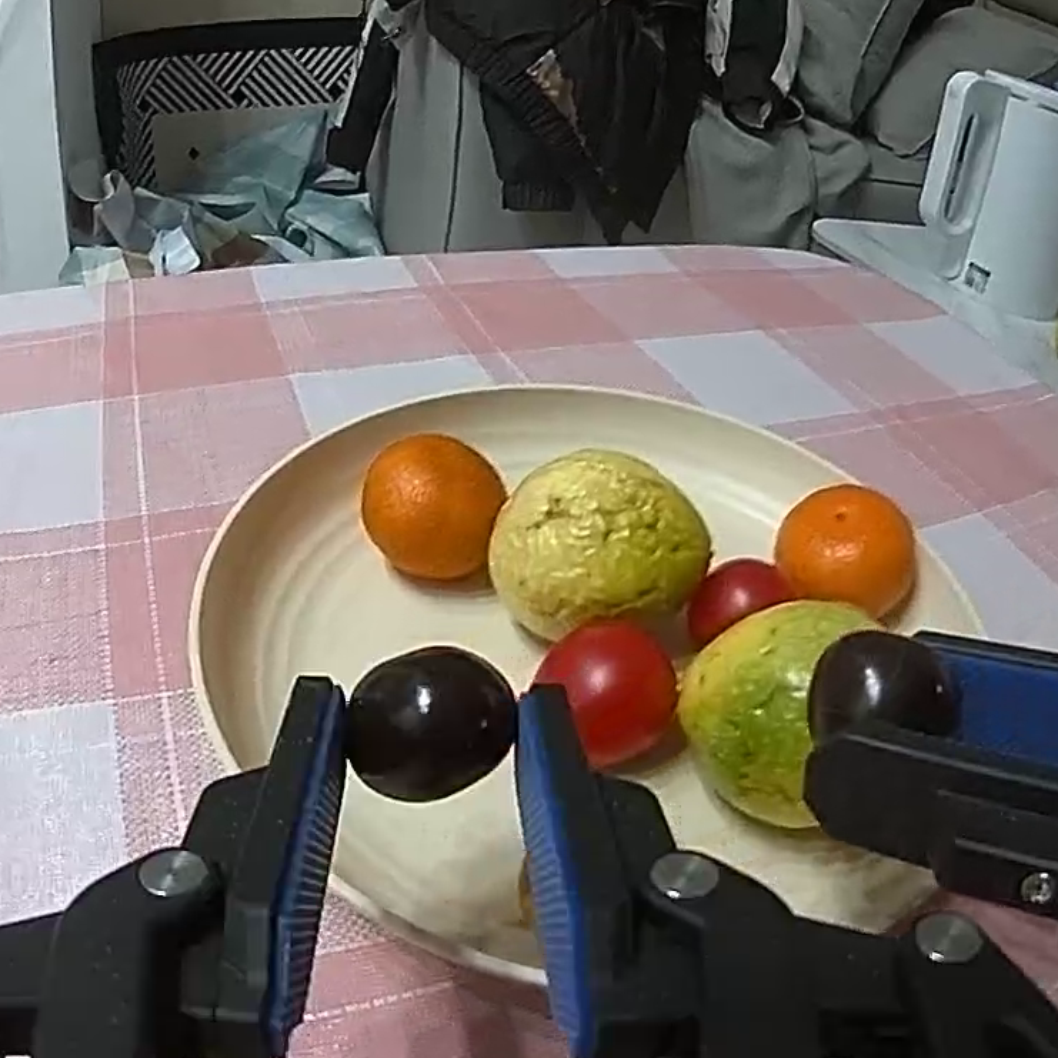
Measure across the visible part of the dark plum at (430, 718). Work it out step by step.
Physical span ≈ 2.3 cm
Edges: (430, 647), (430, 803)
Span in the image = 803 - 647 = 156 px
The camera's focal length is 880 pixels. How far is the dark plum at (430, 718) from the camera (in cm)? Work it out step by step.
Distance = focal length × physical span / span in the image = 880 × 2.3 / 156 = 13.0 cm
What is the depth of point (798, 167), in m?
1.10
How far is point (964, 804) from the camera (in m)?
0.09
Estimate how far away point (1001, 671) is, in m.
0.12
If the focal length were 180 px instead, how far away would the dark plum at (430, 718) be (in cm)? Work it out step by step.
Distance = focal length × physical span / span in the image = 180 × 2.3 / 156 = 2.7 cm
